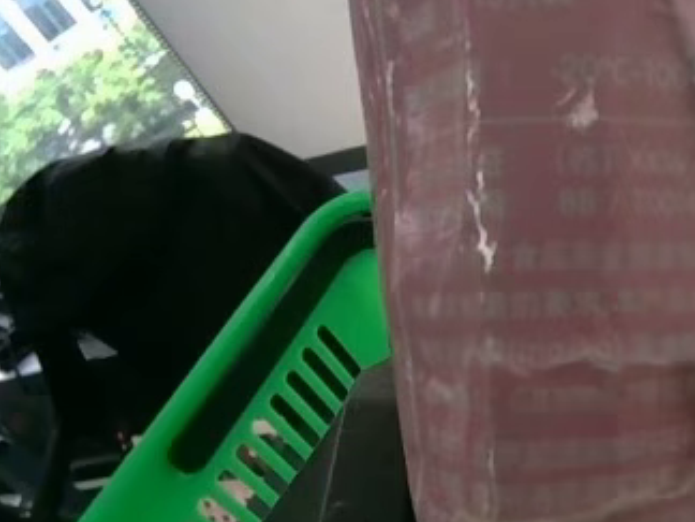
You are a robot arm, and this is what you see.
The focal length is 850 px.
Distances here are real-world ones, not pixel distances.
- What's the as-the-crow-flies distance from the point at 367,512 to the point at 275,166?
- 32.7 in
- Next, the distance between the point at 206,415 and the point at 275,432.
- 1.8 in
- How far is the point at 286,344 located from the point at 365,484?
- 14.8 in
- Is distance camera to the point at 367,512 smaller than 6 in?
- yes
- From where this photo was taken, how far away is the point at 275,432?
- 17.3 in
